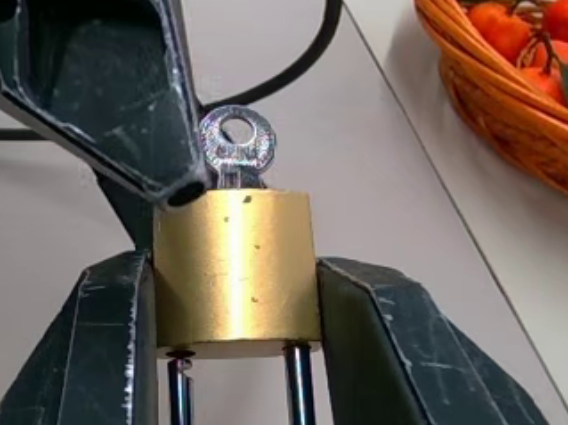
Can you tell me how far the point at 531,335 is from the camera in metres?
0.345

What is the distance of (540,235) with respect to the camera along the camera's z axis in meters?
0.395

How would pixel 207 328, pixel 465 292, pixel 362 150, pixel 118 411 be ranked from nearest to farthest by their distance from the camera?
1. pixel 118 411
2. pixel 207 328
3. pixel 465 292
4. pixel 362 150

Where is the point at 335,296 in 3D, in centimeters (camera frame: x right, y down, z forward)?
(0.6, 1.1, 9.3)

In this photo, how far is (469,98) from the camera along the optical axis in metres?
0.425

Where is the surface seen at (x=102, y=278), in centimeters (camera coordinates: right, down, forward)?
(-2.2, 0.8, 8.5)

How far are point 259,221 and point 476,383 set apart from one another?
1.44 inches

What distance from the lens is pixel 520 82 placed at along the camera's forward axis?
0.360m

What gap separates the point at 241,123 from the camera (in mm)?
95

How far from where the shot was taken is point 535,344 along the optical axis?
0.341 metres

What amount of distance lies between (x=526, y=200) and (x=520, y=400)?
0.360m

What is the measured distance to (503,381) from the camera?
0.071m

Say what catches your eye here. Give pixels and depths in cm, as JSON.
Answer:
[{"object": "brass padlock", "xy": [237, 269], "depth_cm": 9.2}, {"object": "silver key", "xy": [241, 146], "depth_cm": 9.6}]

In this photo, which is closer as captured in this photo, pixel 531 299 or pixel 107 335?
pixel 107 335

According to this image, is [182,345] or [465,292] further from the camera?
[465,292]

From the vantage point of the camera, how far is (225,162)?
9.6 centimetres

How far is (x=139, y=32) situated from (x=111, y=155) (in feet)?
0.050

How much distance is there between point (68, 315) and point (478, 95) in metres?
0.358
